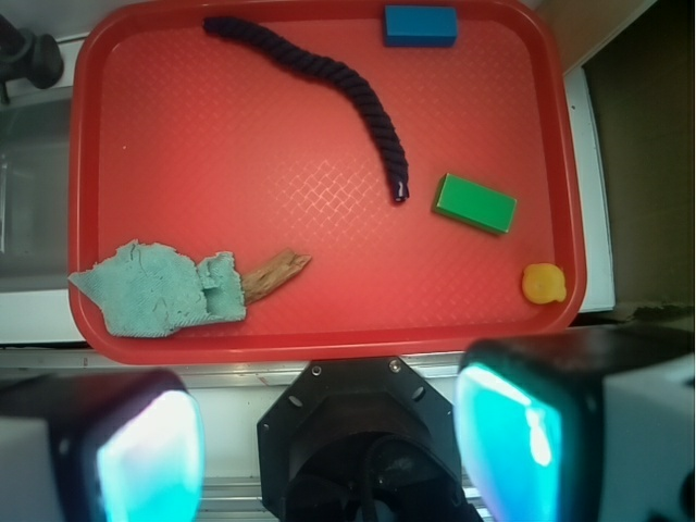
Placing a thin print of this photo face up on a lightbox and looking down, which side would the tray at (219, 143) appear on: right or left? Left
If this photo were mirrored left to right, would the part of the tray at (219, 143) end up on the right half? Yes
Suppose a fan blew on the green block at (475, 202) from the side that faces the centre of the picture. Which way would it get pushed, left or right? Right
